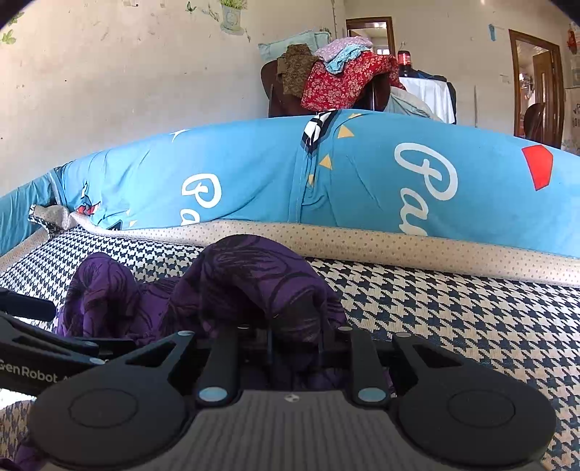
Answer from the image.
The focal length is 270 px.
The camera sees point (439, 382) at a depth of 5.5 cm.
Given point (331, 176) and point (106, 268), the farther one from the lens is point (331, 176).
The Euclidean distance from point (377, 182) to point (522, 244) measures 22.1 cm.
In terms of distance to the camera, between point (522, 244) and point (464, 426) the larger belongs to point (522, 244).
